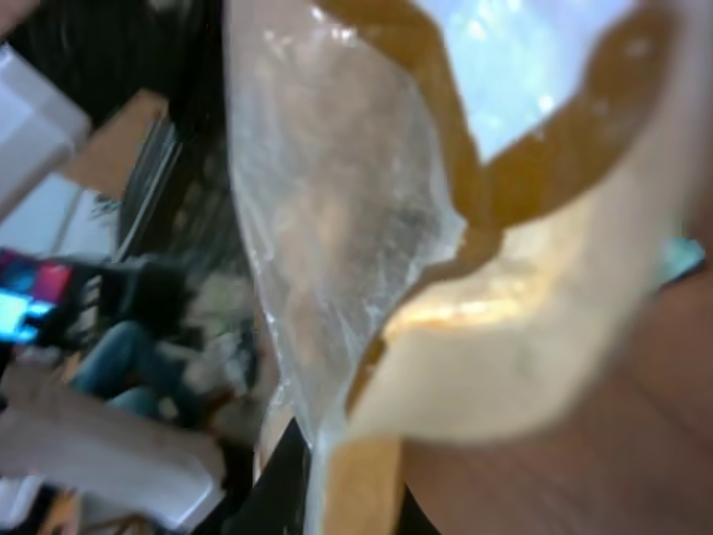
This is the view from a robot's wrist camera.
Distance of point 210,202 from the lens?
Approximately 23.6 in
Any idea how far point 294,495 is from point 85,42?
Approximately 11.1 in
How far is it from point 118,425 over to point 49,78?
Approximately 10.6 in
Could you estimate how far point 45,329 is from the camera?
Approximately 94.3 in
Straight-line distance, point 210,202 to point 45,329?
Approximately 90.9 in
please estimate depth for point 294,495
Approximately 2.5 in
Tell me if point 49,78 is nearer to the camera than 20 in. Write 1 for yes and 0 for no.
1
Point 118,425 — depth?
Approximately 15.3 in
